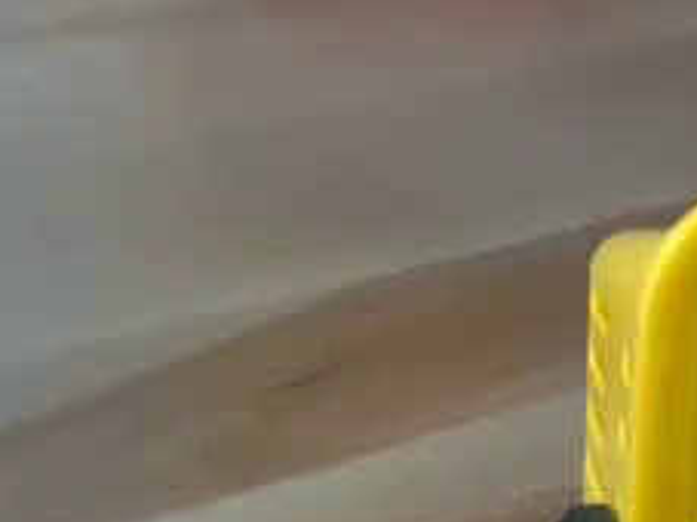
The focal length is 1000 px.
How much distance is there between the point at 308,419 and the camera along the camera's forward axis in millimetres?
249

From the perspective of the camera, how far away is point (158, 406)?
241 mm

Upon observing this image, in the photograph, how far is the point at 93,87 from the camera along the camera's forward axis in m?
0.235

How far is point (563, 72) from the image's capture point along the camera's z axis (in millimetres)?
259

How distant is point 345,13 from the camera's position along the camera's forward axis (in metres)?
0.246

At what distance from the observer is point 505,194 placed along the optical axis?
25.7cm

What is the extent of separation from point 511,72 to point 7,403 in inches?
5.58

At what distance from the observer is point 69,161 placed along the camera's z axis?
23.5 cm

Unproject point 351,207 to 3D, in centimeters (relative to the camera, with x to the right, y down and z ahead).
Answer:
(0.2, -1.3, 24.8)

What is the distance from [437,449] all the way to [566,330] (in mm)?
47

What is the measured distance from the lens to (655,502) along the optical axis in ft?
0.232

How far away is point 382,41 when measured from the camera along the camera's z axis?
0.814ft

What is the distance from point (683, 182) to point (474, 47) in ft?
0.226

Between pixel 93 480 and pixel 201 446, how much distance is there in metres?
0.025

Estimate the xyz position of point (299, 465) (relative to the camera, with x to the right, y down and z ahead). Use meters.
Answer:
(-0.012, 0.051, 0.249)

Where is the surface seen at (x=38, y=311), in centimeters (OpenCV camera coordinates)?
(-6.6, 1.2, 23.5)

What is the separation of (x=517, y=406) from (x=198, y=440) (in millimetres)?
82

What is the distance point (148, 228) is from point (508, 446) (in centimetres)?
10.5
